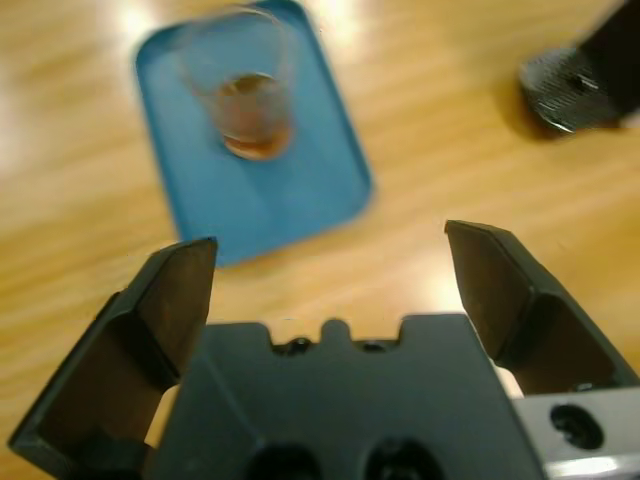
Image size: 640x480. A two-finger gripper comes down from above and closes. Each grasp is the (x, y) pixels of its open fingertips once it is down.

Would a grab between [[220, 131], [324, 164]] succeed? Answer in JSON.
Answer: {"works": false, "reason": "slips"}

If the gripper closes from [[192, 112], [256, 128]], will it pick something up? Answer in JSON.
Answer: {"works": false, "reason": "finger_hits_object"}

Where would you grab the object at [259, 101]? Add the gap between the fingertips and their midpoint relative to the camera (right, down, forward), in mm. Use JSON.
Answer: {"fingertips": [[190, 104], [299, 126]], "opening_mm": 89, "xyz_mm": [-66, -116, 238]}

